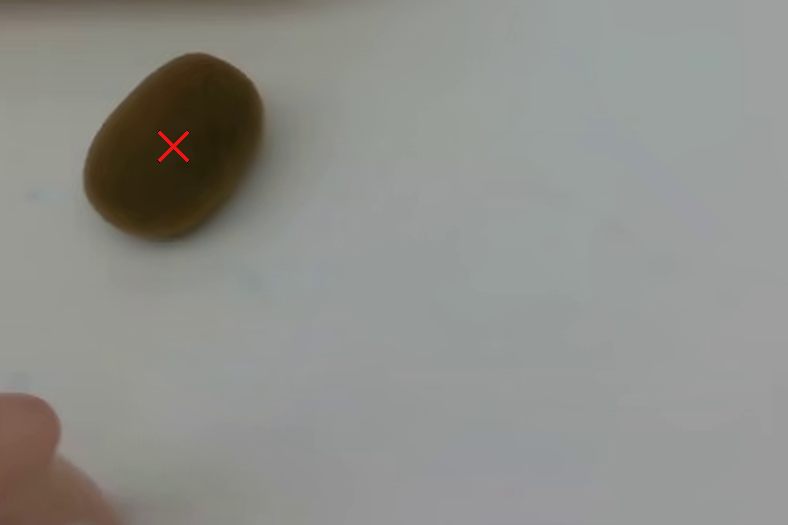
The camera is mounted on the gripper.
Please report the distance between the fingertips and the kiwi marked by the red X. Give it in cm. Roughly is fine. 34 cm
